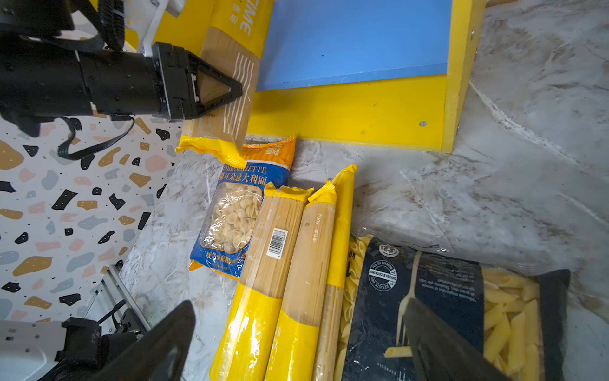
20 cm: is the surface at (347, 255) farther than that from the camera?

Yes

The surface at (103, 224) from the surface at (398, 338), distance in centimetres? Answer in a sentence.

Measured in 3D, the distance from the surface at (103, 224) to the surface at (398, 338) is 78.1 cm.

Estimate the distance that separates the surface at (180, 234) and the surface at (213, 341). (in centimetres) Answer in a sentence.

The direct distance between the surface at (180, 234) and the surface at (213, 341) works out to 26.0 cm.

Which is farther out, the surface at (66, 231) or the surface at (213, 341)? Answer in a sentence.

Looking at the surface at (66, 231) and the surface at (213, 341), the one further back is the surface at (66, 231).

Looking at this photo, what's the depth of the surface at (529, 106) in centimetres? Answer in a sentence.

The z-distance from the camera to the surface at (529, 106) is 26.7 cm.

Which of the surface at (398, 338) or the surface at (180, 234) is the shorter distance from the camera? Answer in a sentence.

The surface at (398, 338) and the surface at (180, 234) differ in depth, and the closer of them is the surface at (398, 338).

